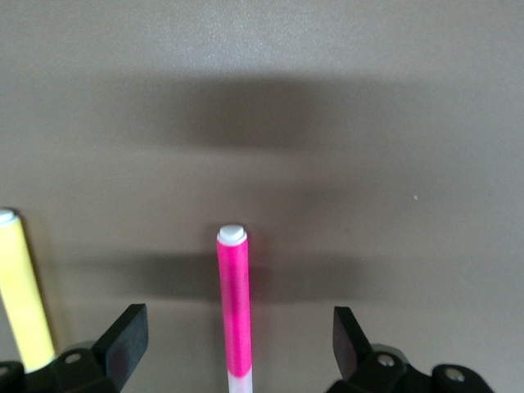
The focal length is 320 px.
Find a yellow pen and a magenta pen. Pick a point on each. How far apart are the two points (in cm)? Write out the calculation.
Yellow pen: at (22, 295), depth ≈ 17.4 cm
Magenta pen: at (234, 303), depth ≈ 17.6 cm
Difference in the image plane ≈ 11.8 cm
Depth difference = 17.6 − 17.4 = 0.2 cm
Distance = √(difference in the image plane² + depth difference²) = √(11.8² + 0.2²) = 11.8 cm
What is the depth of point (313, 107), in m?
0.150
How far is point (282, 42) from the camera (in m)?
0.140
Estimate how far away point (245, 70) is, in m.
0.144
